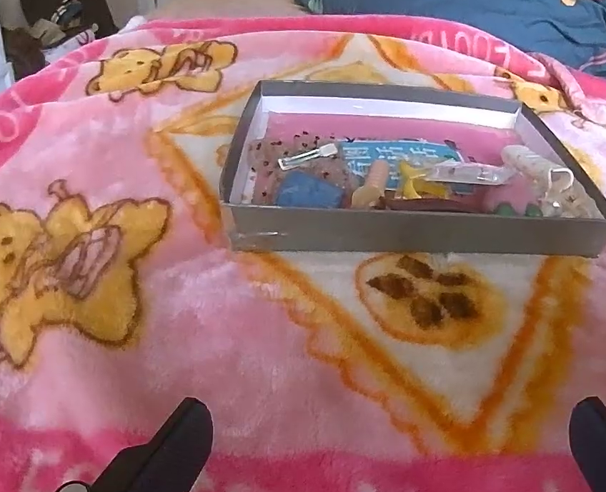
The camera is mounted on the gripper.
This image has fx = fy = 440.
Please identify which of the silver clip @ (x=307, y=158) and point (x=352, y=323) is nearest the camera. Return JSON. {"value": "point (x=352, y=323)"}
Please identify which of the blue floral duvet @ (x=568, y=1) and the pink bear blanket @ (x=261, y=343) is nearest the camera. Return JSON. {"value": "pink bear blanket"}
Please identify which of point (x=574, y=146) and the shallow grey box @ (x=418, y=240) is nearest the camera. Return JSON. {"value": "shallow grey box @ (x=418, y=240)"}
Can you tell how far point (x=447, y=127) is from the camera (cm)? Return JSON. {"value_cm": 45.7}
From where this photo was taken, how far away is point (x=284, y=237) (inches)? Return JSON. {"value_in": 11.8}
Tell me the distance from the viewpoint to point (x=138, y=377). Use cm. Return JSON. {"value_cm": 21.9}
